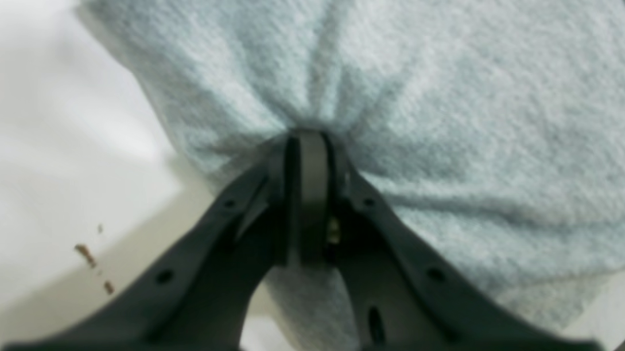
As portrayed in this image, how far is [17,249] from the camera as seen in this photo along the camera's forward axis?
0.122 meters

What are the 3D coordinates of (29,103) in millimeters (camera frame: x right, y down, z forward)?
(-111, -28, 117)

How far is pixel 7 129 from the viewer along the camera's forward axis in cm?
11.6

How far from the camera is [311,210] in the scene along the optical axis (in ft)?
0.309

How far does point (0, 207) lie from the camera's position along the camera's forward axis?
11.8 centimetres

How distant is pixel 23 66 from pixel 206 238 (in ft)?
0.372

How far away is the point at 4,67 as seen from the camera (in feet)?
0.373

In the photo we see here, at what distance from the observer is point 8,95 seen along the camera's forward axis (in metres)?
0.115

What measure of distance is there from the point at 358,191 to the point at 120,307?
0.063 meters

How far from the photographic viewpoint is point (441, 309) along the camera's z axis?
56 millimetres

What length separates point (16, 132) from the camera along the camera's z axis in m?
0.117

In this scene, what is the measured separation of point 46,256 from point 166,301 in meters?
0.108

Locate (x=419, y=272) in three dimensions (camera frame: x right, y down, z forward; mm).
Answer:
(22, 20, 64)

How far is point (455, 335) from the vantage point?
0.052 meters

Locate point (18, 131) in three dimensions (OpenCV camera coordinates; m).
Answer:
(-0.115, -0.017, 0.117)
